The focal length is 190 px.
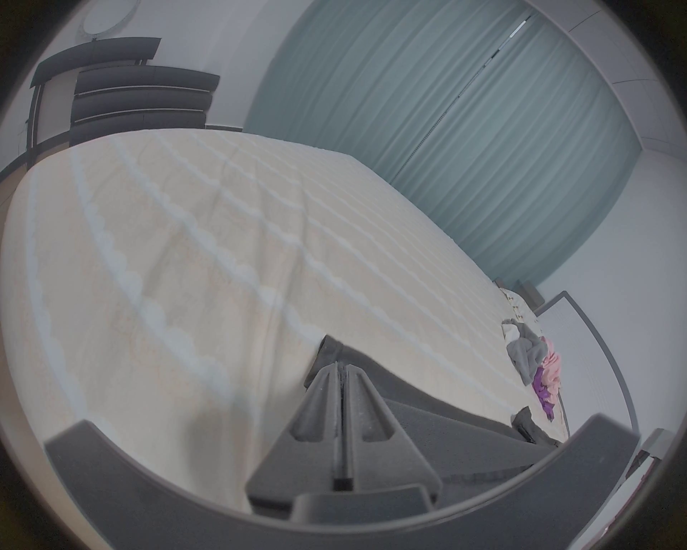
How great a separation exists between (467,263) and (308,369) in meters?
1.016

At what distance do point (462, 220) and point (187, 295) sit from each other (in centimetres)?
168.1

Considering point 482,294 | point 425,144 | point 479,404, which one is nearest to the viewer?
point 479,404

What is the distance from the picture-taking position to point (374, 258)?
0.301 metres

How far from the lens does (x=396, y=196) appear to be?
933mm

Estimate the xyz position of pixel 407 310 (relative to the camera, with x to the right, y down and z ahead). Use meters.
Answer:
(0.093, 0.052, 0.256)

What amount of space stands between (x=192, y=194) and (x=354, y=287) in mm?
227

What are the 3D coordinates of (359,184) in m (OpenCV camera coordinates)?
(0.063, -0.328, 0.630)

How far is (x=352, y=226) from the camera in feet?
1.095

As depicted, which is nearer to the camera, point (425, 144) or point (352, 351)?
point (352, 351)

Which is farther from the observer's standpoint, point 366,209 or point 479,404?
point 366,209

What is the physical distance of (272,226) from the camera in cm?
21.2

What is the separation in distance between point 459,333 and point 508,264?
1.650m

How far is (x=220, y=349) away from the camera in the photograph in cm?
10.5

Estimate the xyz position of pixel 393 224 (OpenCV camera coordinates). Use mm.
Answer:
(138, -136, 483)

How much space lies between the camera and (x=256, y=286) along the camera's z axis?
151mm

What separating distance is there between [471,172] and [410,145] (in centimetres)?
51.1

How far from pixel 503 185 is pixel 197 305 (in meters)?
1.785

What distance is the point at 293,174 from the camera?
1.191 feet

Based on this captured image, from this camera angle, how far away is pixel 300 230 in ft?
0.783

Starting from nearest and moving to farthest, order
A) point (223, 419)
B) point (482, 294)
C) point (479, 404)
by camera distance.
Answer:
point (223, 419) < point (479, 404) < point (482, 294)

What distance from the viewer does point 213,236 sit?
15.6 centimetres
